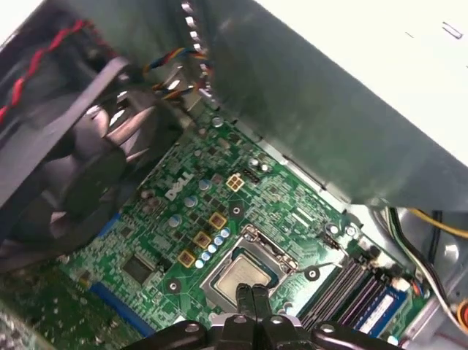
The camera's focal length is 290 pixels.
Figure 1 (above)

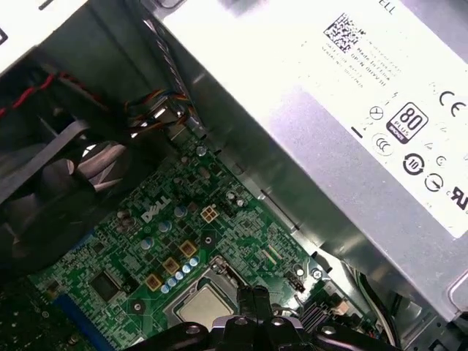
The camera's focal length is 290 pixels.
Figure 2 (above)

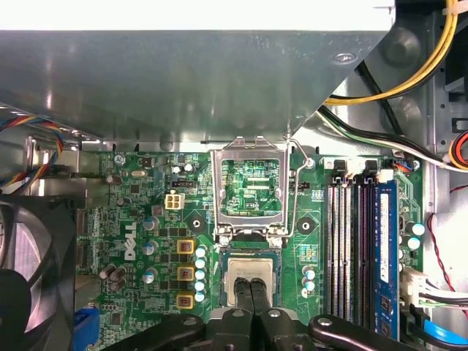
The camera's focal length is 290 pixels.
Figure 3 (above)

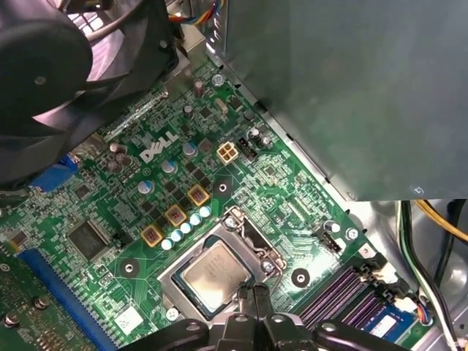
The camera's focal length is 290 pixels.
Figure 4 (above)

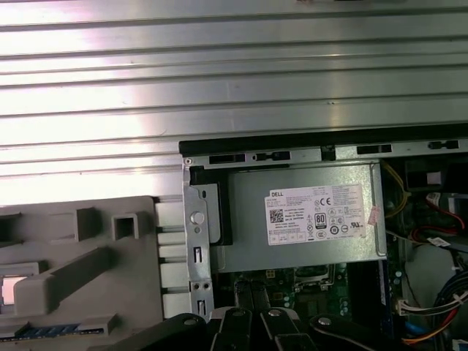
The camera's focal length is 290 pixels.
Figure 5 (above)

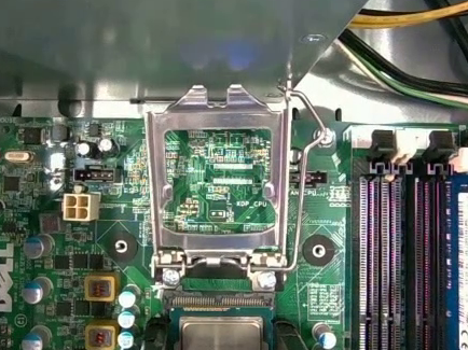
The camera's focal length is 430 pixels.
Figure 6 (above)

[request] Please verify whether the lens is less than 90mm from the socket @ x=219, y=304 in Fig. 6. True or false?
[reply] False
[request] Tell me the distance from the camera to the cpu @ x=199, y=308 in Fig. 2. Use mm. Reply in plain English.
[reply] Looking through the camera, the cpu @ x=199, y=308 in Fig. 2 is about 218mm away.
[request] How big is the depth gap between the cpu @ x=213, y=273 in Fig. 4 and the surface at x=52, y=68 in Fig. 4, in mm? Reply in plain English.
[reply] The extra depth of the cpu @ x=213, y=273 in Fig. 4 over the surface at x=52, y=68 in Fig. 4 is 86mm.
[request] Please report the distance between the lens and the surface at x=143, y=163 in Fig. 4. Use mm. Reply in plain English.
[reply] The depth of the surface at x=143, y=163 in Fig. 4 is 183mm.
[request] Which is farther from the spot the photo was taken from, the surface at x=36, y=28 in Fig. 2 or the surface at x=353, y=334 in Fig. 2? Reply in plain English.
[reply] From the camera's viewpoint, the farther of the surface at x=36, y=28 in Fig. 2 and the surface at x=353, y=334 in Fig. 2 is the surface at x=353, y=334 in Fig. 2.
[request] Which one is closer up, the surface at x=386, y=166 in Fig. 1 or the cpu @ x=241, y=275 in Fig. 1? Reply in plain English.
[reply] Of the two, the surface at x=386, y=166 in Fig. 1 and the cpu @ x=241, y=275 in Fig. 1, the one nearest the camera is the surface at x=386, y=166 in Fig. 1.
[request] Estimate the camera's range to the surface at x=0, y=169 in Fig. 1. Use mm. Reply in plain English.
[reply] The camera sees the surface at x=0, y=169 in Fig. 1 at a depth of 82mm.
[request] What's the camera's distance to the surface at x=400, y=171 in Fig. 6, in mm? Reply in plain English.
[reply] The camera is separated from the surface at x=400, y=171 in Fig. 6 by 162mm.
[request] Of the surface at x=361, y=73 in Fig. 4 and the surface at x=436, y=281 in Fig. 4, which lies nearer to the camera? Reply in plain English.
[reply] Of the surface at x=361, y=73 in Fig. 4 and the surface at x=436, y=281 in Fig. 4, nearest the camera position is the surface at x=361, y=73 in Fig. 4.
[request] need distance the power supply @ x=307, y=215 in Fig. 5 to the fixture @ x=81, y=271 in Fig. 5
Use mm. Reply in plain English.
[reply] The estimated distance from the fixture @ x=81, y=271 in Fig. 5 to the power supply @ x=307, y=215 in Fig. 5 is 240mm.
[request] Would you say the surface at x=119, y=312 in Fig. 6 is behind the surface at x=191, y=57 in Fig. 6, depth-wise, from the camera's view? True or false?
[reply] True
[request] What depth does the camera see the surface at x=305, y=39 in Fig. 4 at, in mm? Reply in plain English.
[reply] The surface at x=305, y=39 in Fig. 4 lies at roughly 115mm from the camera.
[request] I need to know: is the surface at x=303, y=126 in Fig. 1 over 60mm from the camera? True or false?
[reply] True
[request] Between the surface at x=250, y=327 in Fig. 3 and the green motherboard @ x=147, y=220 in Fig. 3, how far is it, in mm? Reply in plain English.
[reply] From the green motherboard @ x=147, y=220 in Fig. 3 to the surface at x=250, y=327 in Fig. 3 it is 118mm.
